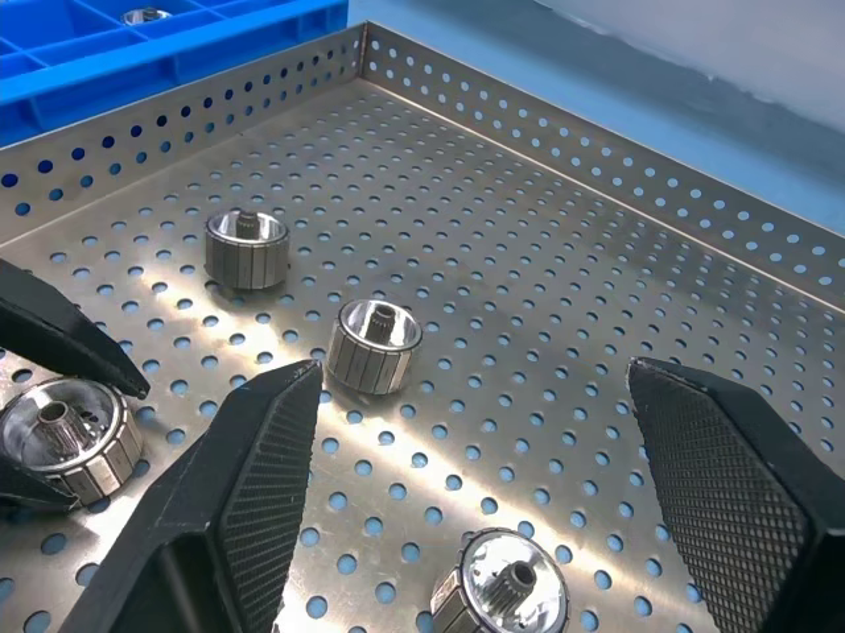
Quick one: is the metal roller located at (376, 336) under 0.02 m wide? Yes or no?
No.
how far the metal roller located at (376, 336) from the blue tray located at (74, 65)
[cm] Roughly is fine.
20 cm.
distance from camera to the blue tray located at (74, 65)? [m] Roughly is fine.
0.25 m.
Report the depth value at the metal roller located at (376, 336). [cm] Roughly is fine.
22 cm.
